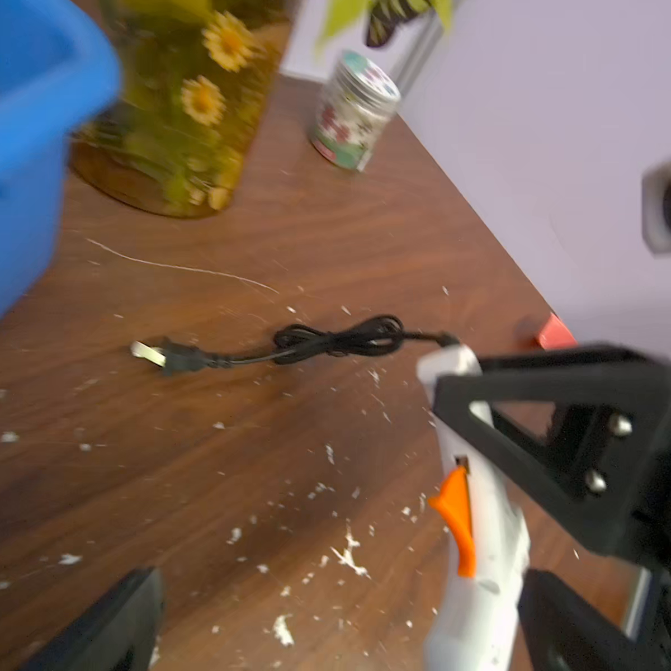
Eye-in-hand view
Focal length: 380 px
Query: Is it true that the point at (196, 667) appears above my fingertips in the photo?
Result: nope
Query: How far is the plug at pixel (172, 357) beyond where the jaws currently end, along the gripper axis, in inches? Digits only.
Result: 6.0
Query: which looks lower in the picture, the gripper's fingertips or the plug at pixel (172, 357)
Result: the gripper's fingertips
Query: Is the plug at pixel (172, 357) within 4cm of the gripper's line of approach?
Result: nope
